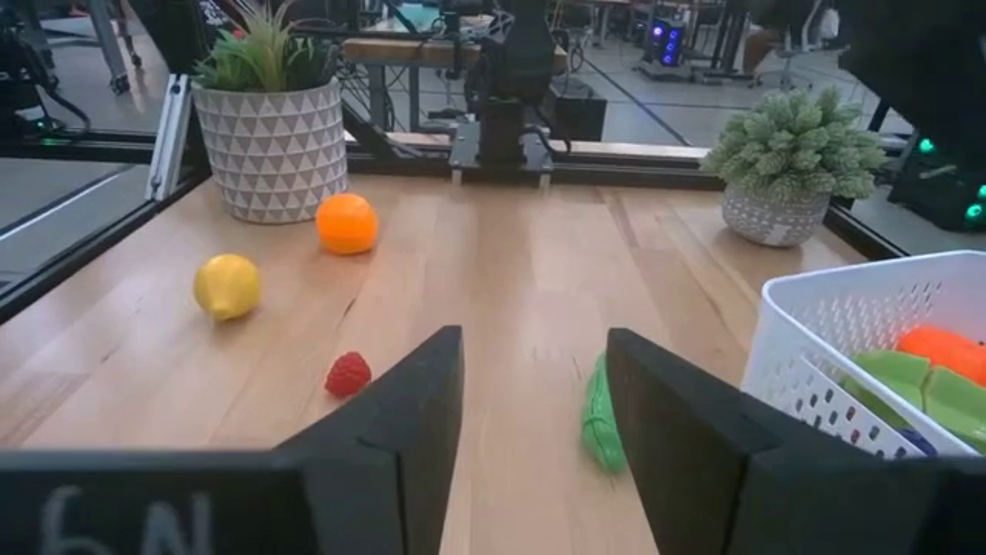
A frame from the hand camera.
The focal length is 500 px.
Query: Does the left side of the frame lie nearer to the patterned plant pot at (271, 133) than the right side does?
[A] yes
[B] no
Result: A
Query: From the camera's view, if a tape measure were pulled out from the red toy raspberry to reach the gripper, which way would it extend, right or left?
[A] right
[B] left
Result: A
Query: Shifting the gripper to the camera's right: is that moving closer to the red toy raspberry?
[A] yes
[B] no
Result: B
